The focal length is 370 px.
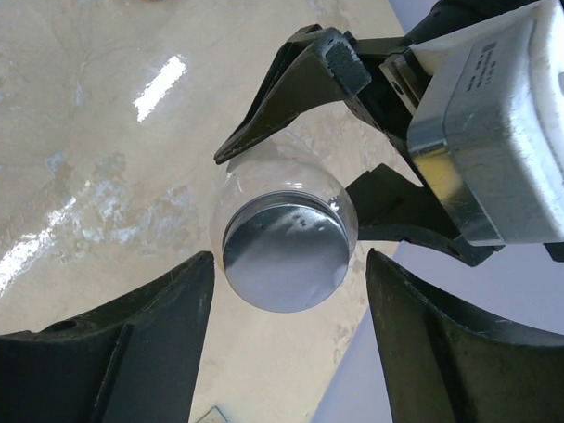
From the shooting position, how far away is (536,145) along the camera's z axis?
70 mm

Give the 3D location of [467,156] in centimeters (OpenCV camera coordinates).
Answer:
(3.9, -1.2, 7.6)

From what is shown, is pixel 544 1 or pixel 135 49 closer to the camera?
pixel 544 1

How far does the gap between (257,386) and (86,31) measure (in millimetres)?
508

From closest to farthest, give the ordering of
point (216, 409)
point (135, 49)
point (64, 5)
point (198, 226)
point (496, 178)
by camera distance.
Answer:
point (496, 178) < point (64, 5) < point (135, 49) < point (198, 226) < point (216, 409)

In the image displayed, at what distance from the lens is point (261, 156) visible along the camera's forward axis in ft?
0.585

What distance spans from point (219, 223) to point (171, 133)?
0.303 m

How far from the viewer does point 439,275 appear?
65.9 centimetres

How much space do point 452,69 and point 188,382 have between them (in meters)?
0.118

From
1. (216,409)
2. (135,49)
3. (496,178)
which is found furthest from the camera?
(216,409)

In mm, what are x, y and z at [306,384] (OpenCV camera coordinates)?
(42, 297, 621)

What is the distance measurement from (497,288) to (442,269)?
10.0cm

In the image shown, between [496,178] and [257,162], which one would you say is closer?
[496,178]

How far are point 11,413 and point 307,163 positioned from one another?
0.477 feet

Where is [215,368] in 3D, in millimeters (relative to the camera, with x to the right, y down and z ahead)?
(-92, 218, 503)

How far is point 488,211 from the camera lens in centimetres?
8.5

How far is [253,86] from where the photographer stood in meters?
0.488

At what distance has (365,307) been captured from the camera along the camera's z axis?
0.698m

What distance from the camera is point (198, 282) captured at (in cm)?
12.5

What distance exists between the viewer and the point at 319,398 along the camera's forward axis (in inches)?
25.36

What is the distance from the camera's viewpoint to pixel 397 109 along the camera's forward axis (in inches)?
6.81

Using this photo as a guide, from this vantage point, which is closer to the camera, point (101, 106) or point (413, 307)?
point (413, 307)

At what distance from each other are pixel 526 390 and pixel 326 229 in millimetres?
98
